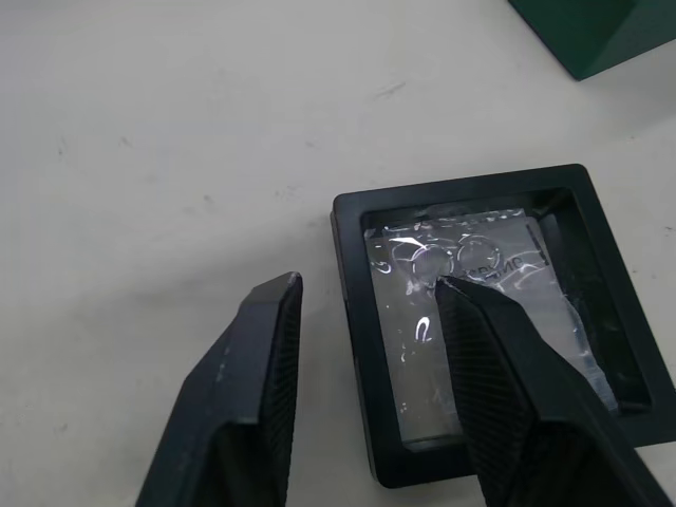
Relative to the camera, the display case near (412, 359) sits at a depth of 0.101 m.
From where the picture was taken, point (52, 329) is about 0.110 m away.
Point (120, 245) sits 0.118 m from the camera.
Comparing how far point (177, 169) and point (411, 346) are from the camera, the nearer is point (411, 346).
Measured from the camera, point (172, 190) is 0.124 m away.
